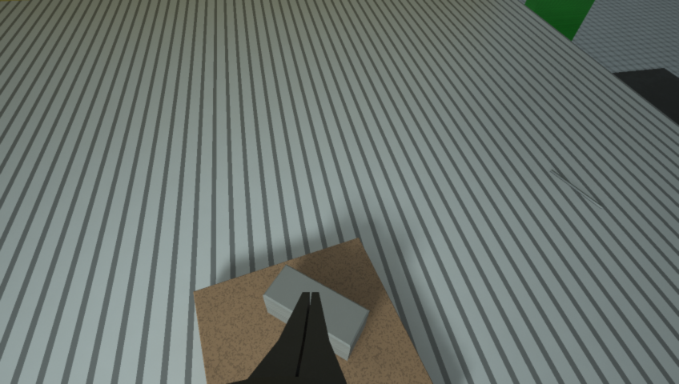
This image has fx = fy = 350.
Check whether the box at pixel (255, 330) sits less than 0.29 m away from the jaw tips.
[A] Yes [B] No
A

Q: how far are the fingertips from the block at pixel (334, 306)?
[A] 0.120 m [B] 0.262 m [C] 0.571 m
A

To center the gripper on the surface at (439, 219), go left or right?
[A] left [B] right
B

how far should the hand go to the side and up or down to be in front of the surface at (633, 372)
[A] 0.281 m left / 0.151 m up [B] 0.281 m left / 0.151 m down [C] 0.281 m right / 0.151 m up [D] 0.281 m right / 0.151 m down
D

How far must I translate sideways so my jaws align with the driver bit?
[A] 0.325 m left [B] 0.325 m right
B

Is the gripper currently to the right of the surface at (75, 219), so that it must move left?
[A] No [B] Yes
B

